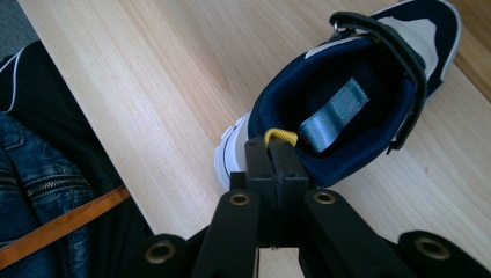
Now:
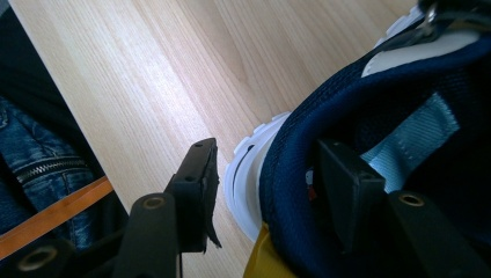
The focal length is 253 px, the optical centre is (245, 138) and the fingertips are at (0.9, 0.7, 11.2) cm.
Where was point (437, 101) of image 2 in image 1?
[353, 83]
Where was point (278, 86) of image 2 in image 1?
[252, 91]
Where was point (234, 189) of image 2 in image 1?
[225, 157]
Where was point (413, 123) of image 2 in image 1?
[341, 95]
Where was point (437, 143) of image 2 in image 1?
[357, 108]
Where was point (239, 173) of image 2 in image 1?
[227, 146]
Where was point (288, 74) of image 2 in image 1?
[259, 82]
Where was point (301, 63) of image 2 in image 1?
[268, 74]
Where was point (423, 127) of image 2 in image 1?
[347, 98]
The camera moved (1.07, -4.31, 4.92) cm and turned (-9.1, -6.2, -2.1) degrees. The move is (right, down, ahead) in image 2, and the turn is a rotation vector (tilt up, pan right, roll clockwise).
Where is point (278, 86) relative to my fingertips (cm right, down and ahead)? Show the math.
Match in image 1: (252, 91)
Lens distortion: small
With the camera's turn undone = (252, 91) rotated by (9.1, 6.2, 2.1) degrees = (283, 48)
Disparity in y = 48 - 86 = -38 px
Pixels from centre = 48 - 138 = -90 px
Depth = (focal length * move down - pixels from centre * move ahead) / disparity = (253 * (-4.31) - (-90) * 4.92) / (-38) = (-1090.43 - (-442.8)) / (-38) = -647.63 / (-38) = 17.0 cm
Right of the camera = (x - centre x) * depth / focal length = (278 - 245) * 17.0 / 253 = 2.2 cm
Down from the camera = (y - centre y) * depth / focal length = (86 - 138) * 17.0 / 253 = -3.5 cm
Offset = (right, down, depth) - fingertips = (2.2, -3.5, 17.0) - (0.9, 0.7, 11.2) = (1.3, -4.2, 5.8) cm
Would closing now pinch that exact spot? no
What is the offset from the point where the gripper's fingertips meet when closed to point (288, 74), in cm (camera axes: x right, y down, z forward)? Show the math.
Match in image 1: (259, 82)
Lens distortion: small
With the camera's turn undone = (259, 82) rotated by (9.1, 6.2, 2.1) degrees = (291, 38)
Disparity in y = 38 - 74 = -36 px
Pixels from centre = 38 - 138 = -100 px
Depth = (focal length * move down - pixels from centre * move ahead) / disparity = (253 * (-4.31) - (-100) * 4.92) / (-36) = (-1090.43 - (-492)) / (-36) = -598.43 / (-36) = 16.6 cm
Right of the camera = (x - centre x) * depth / focal length = (288 - 245) * 16.6 / 253 = 2.8 cm
Down from the camera = (y - centre y) * depth / focal length = (74 - 138) * 16.6 / 253 = -4.2 cm
Offset = (right, down, depth) - fingertips = (2.8, -4.2, 16.6) - (0.9, 0.7, 11.2) = (1.9, -4.9, 5.4) cm
Would closing now pinch that exact spot? no
